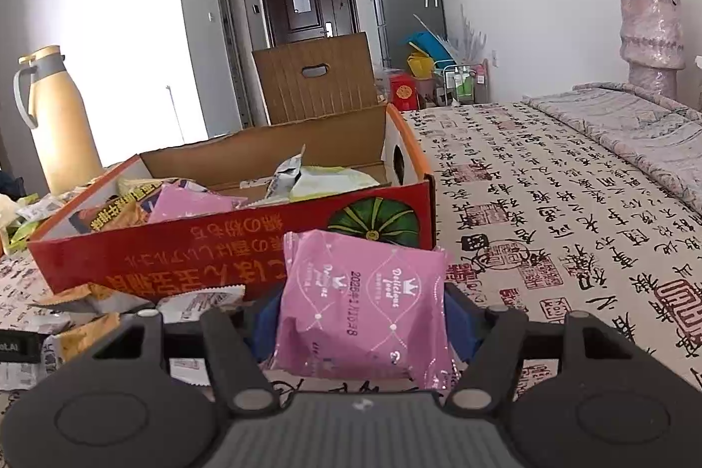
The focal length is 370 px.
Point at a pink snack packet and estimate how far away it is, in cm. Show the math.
Position in the image: (363, 297)
Endpoints: (360, 380), (374, 241)
Span in pixels = √((374 - 360)² + (380 - 241)²) = 140 px
Actual span ≈ 5.0 cm
Distance = focal length · actual span / span in pixels = 370 · 5.0 / 140 = 13.2 cm
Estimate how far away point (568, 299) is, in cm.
19.2
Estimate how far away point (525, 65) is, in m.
1.379
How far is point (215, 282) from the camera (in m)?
0.228
